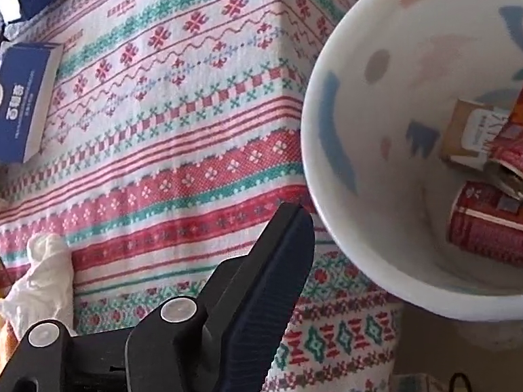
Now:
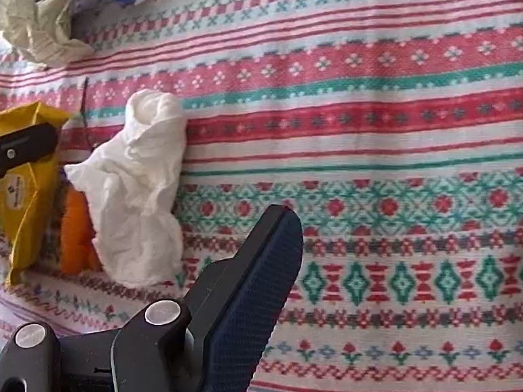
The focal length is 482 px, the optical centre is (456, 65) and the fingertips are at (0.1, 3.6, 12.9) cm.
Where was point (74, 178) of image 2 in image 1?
[0, 309]
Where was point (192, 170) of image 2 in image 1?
[82, 291]
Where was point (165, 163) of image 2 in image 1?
[59, 289]
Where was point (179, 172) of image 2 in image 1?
[72, 294]
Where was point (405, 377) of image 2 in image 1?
out of view
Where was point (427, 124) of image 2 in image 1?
[222, 230]
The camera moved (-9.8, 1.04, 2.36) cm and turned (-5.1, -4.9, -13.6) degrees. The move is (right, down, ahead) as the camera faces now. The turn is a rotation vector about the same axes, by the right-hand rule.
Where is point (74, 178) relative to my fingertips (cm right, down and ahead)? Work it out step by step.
In image 1: (0, 309)
Lens distortion: too large to triangulate
Estimated depth ≈ 16.0 cm
Right of the camera ≈ -17.0 cm
Down from the camera ≈ 5.1 cm
From the fingertips = (right, down, depth) − fingertips = (-17.0, 5.1, 16.0) − (0.1, 3.6, 12.9) = (-17.1, 1.5, 3.1) cm
If I closed now, would that point be between the fingertips? no
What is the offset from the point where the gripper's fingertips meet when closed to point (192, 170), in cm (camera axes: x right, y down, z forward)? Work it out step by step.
In image 1: (82, 291)
Lens distortion: too large to triangulate
Estimated depth ≈ 19.9 cm
Right of the camera ≈ -12.5 cm
Down from the camera ≈ 5.0 cm
From the fingertips = (right, down, depth) − fingertips = (-12.5, 5.0, 19.9) − (0.1, 3.6, 12.9) = (-12.6, 1.4, 7.0) cm
If I closed now, would that point be between the fingertips? no
